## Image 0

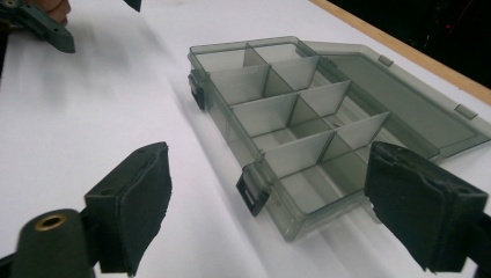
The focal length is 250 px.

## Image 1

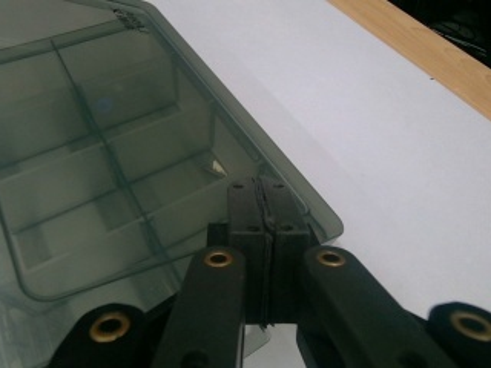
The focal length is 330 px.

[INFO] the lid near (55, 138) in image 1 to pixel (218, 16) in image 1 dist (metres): 0.19
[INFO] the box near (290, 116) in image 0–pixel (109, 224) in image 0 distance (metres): 0.19
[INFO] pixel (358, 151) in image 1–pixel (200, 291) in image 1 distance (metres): 0.20
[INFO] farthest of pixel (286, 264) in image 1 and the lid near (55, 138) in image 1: lid near (55, 138) in image 1
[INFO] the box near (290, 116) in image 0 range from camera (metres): 0.23
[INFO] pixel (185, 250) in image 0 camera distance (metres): 0.16
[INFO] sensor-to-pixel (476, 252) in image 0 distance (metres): 0.06
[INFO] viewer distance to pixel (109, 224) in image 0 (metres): 0.06
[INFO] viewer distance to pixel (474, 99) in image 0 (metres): 0.32
